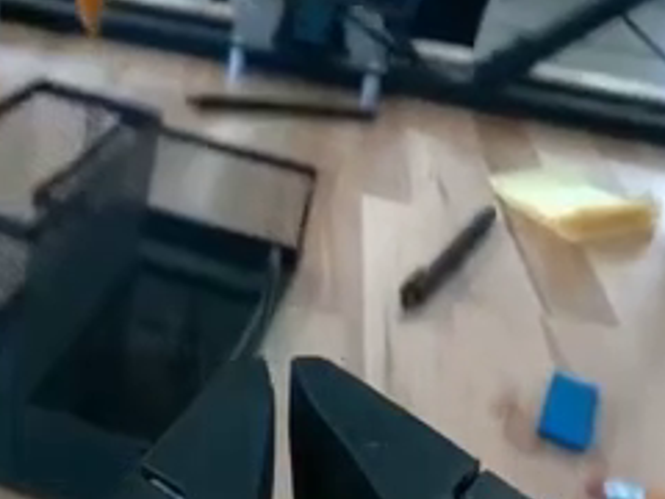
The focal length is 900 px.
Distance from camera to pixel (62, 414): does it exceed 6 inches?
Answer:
yes
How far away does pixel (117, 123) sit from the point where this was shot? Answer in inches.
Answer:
about 12.5 inches
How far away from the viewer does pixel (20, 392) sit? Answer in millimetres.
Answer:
about 276 millimetres
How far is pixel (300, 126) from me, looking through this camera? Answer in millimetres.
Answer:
about 643 millimetres
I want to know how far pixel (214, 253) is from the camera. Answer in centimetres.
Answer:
about 41.9 centimetres
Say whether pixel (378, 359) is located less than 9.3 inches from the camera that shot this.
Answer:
no
